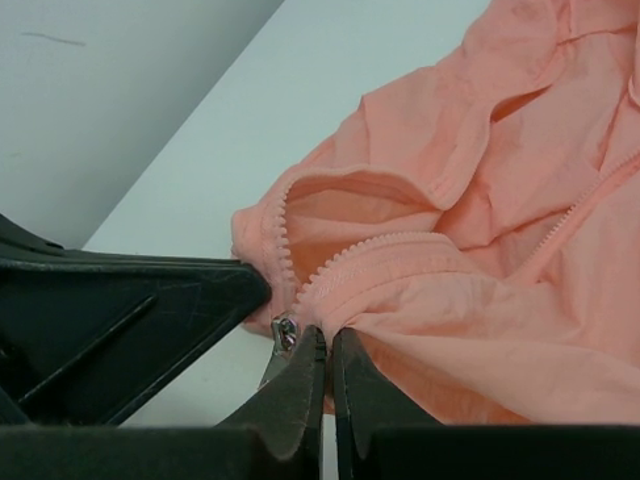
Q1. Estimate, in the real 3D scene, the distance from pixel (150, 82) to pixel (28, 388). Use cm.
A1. roughly 69.9 centimeters

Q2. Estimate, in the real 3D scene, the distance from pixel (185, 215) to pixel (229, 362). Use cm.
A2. roughly 22.4 centimeters

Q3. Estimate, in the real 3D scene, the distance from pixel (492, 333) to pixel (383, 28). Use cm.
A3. roughly 53.7 centimeters

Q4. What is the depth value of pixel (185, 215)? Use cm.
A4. roughly 60.6 centimeters

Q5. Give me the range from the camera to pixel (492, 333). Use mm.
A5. roughly 196 millimeters

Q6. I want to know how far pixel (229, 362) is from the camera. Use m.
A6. roughly 0.444 meters

